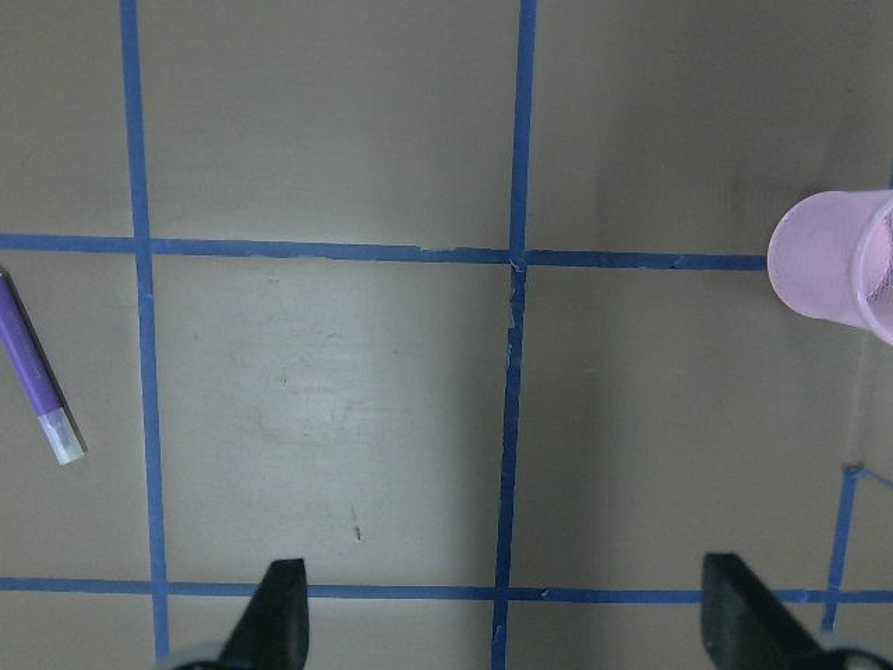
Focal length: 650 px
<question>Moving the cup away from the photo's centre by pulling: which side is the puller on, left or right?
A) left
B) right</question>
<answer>B) right</answer>
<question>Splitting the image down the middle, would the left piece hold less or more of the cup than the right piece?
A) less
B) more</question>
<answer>A) less</answer>
